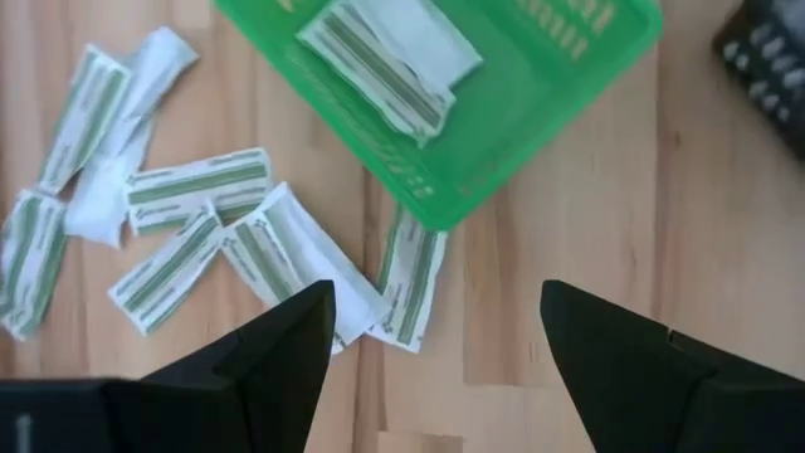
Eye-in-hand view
the long white-and-green strip packet @ x=102, y=77 overall length - 0.09 m.
object width the long white-and-green strip packet @ x=102, y=77 - 0.03 m.
the long white strip packet @ x=228, y=178 z-depth - 0.22 m.
